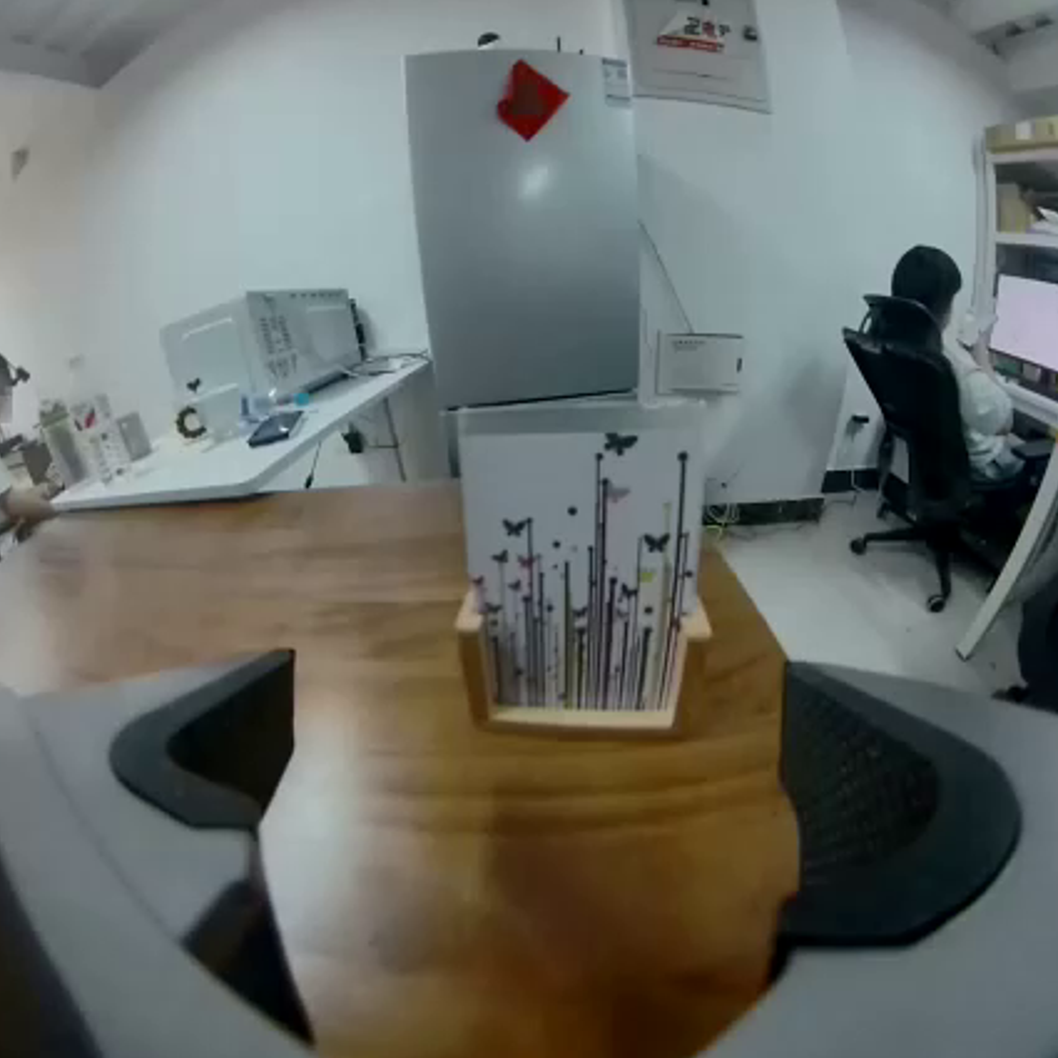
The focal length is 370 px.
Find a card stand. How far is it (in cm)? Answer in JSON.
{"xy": [581, 606], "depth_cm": 15.2}
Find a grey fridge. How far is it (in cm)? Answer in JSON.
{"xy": [524, 257], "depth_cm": 79.0}
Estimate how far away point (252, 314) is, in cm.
63.5
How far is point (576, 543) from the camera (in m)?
0.147
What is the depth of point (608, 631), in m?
0.152
